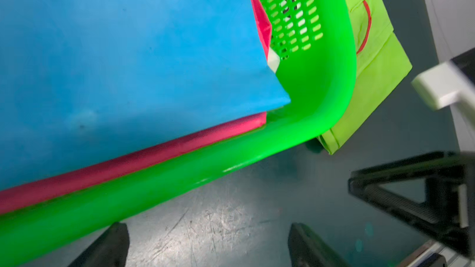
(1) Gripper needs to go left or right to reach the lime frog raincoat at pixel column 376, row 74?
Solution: Right!
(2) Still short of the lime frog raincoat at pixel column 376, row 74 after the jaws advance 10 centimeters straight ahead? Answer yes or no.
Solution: yes
